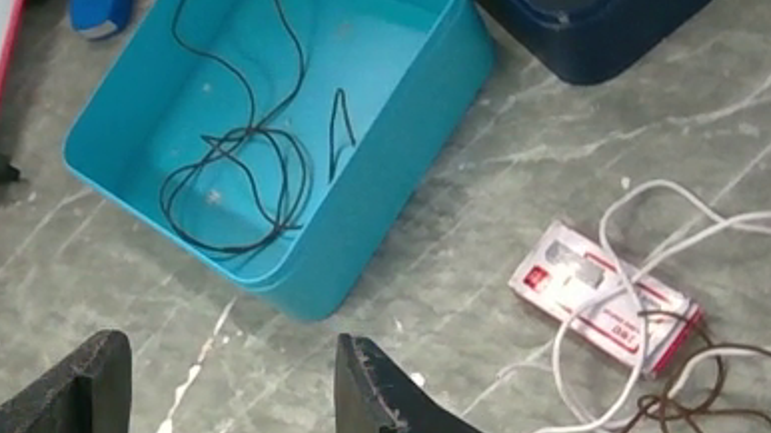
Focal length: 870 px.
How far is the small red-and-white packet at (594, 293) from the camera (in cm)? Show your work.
Physical size ≈ 7.1 cm
Opposite edges: (530, 255), (679, 344)
Apparent size = √((679 - 530)² + (344 - 255)²) = 174 px
Distance = focal length · physical size / apparent size = 870 · 7.1 / 174 = 35.5 cm
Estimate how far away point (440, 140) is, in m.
0.441
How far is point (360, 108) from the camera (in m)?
0.478
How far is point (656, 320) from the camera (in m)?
0.349
